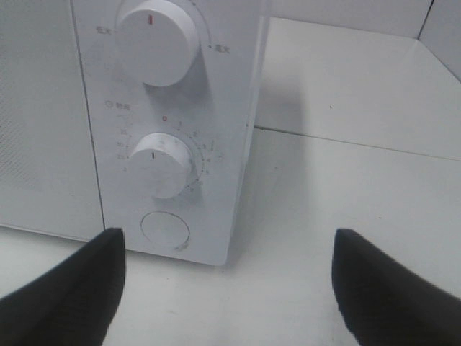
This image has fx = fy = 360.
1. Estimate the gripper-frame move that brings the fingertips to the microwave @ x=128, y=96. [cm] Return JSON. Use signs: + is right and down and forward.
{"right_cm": -5.6, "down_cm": -3.1, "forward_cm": 10.6}
